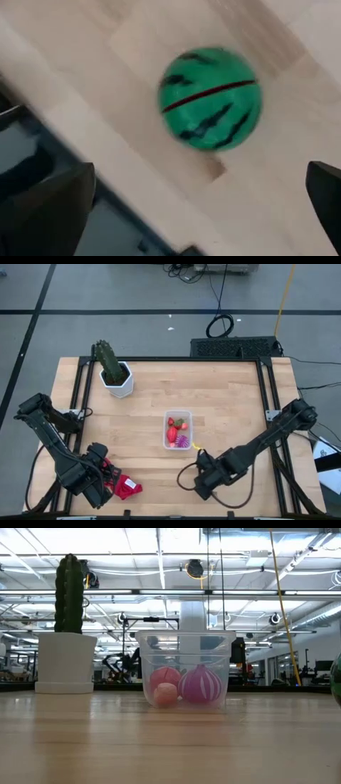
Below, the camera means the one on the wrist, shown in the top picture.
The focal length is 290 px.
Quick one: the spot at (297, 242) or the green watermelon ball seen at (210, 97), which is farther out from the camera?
the spot at (297, 242)

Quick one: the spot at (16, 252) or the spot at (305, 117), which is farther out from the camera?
the spot at (305, 117)

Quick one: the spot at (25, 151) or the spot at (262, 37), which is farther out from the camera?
the spot at (25, 151)

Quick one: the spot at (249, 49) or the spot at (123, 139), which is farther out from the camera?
the spot at (123, 139)

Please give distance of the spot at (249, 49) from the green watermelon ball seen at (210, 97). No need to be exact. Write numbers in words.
six centimetres

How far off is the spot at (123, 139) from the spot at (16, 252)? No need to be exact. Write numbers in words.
seventeen centimetres

